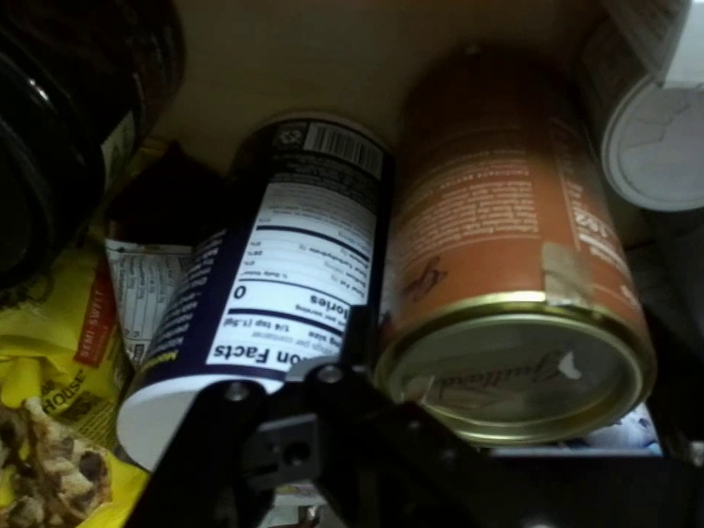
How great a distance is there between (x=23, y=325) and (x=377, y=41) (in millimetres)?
197

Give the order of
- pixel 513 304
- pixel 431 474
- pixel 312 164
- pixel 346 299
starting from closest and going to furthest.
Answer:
pixel 431 474 → pixel 513 304 → pixel 346 299 → pixel 312 164

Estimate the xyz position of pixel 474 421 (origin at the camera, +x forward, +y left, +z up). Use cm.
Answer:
(16.6, -3.8, -4.9)

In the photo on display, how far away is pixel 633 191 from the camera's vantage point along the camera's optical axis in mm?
189

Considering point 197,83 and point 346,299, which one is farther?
point 197,83

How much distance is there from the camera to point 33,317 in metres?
0.26

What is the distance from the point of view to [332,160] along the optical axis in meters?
0.22

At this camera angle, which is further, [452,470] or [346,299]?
[346,299]

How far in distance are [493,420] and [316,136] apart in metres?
0.14

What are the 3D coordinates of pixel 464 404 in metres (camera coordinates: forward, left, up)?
(0.160, -0.034, -0.042)

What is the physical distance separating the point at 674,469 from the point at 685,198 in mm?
134

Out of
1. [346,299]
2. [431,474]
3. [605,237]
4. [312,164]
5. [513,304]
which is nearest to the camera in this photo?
[431,474]

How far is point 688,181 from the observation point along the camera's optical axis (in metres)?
0.18

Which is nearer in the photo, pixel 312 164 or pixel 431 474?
pixel 431 474

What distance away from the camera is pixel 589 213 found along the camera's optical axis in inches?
5.68

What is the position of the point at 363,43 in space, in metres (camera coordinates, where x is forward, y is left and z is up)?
(0.220, -0.005, 0.089)

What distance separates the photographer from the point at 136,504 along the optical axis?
0.09m

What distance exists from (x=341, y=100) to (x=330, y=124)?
12 millimetres

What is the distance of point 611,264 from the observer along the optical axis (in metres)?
0.14

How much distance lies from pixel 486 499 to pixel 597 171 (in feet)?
0.43

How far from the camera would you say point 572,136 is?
16.9 centimetres

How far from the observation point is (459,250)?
137 mm

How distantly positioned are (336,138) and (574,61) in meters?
0.10
